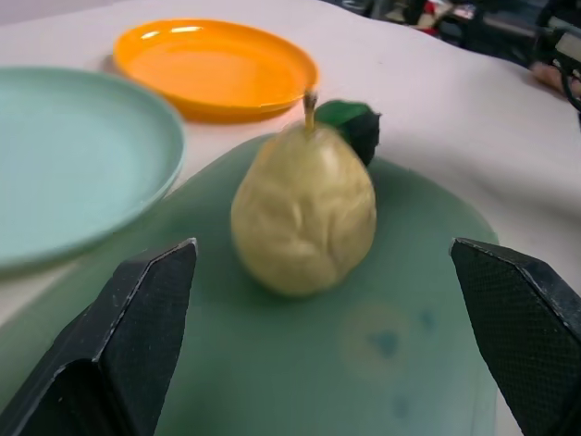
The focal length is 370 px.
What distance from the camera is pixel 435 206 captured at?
274 mm

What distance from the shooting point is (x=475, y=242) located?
9.4cm

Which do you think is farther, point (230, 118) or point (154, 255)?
point (230, 118)

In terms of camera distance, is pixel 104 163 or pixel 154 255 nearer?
pixel 154 255

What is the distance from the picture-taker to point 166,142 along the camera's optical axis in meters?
0.26

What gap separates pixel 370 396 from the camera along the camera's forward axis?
16.5 cm

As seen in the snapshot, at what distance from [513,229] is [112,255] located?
27.6 centimetres

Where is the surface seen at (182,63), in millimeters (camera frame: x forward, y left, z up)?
(379, 112, 161)

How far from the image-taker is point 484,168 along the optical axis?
33.4 centimetres

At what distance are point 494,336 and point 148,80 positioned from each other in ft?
1.12

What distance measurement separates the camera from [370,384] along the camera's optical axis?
0.17 meters

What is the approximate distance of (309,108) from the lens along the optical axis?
0.16 m

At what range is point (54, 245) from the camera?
0.603 ft

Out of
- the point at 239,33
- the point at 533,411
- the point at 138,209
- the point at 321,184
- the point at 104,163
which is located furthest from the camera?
the point at 239,33

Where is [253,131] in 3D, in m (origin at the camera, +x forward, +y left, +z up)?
(0.312, 0.032, 0.074)

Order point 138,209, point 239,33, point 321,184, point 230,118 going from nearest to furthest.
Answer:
point 321,184 → point 138,209 → point 230,118 → point 239,33

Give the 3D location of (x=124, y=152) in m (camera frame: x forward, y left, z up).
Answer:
(0.258, 0.118, 0.047)

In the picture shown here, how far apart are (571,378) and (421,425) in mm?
120

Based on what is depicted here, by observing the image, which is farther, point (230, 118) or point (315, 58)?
point (315, 58)

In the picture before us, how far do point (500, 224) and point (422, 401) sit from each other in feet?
0.55

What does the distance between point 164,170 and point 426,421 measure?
0.21m

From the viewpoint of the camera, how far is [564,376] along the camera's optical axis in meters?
0.06

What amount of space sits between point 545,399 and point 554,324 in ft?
0.05
